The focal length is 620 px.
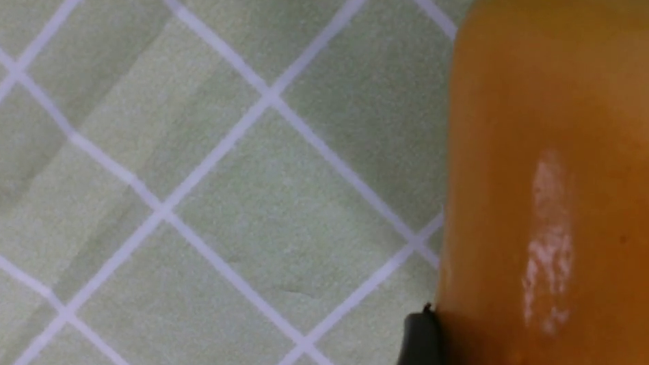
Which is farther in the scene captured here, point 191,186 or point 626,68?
point 191,186

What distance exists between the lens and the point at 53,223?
0.526 ft

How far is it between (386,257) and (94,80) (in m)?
0.080

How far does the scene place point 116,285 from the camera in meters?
0.161

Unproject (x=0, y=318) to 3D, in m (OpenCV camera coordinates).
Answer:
(-0.084, 0.036, 0.168)

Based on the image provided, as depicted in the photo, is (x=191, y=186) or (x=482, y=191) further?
(x=191, y=186)

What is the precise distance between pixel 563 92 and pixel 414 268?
0.211 feet

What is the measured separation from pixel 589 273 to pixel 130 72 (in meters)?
0.111

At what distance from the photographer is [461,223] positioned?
10.4 centimetres

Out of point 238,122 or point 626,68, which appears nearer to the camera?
point 626,68

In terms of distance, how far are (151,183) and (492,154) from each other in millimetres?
88

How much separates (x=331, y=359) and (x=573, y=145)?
0.289 feet

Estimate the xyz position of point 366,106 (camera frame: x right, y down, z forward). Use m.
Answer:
(0.010, -0.017, 0.142)

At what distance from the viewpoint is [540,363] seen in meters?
0.087

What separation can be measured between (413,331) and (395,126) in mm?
54

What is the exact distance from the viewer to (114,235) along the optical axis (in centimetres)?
15.8

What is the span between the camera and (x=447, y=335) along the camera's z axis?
0.100m

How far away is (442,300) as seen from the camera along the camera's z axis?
0.105 m

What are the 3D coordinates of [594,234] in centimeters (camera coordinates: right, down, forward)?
(4.0, 0.8, 8.9)

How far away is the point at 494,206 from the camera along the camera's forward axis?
9.7cm

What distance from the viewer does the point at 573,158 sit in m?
0.092
